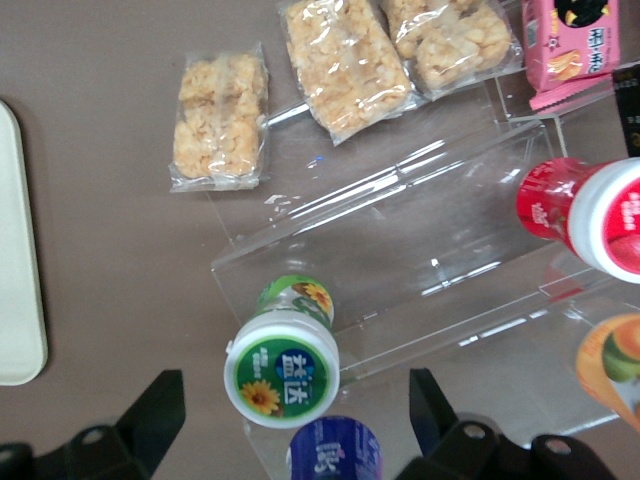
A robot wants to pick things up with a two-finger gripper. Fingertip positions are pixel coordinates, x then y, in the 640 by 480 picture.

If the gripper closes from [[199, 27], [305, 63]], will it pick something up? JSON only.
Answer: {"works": false, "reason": "slips"}

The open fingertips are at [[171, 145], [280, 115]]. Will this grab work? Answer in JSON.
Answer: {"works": true}

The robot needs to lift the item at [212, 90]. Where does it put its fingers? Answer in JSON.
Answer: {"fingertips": [[168, 113], [282, 117]]}

